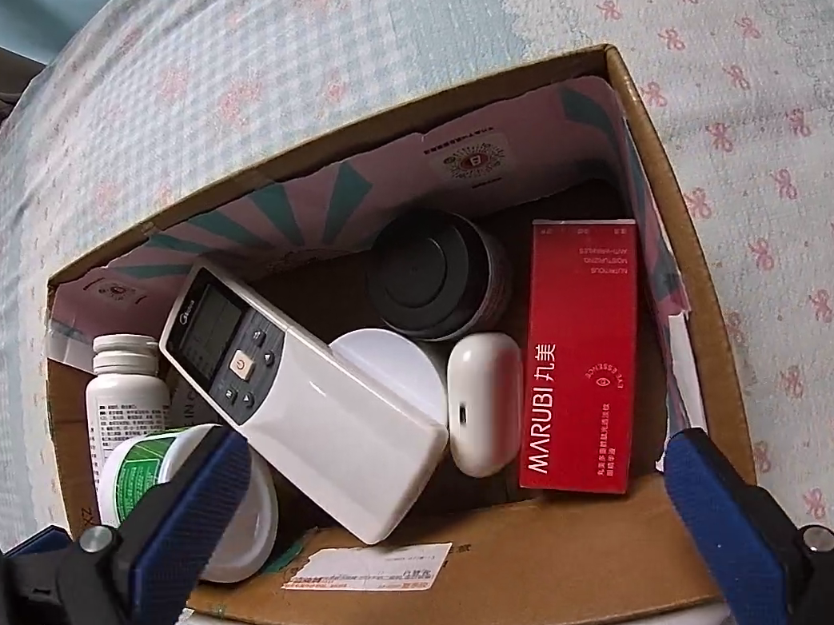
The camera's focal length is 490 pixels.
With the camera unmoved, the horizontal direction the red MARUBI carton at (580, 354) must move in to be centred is left.
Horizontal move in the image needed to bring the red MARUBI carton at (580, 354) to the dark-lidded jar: left.
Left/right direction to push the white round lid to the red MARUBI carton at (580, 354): right.
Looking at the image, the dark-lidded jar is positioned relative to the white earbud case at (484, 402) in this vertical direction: up.
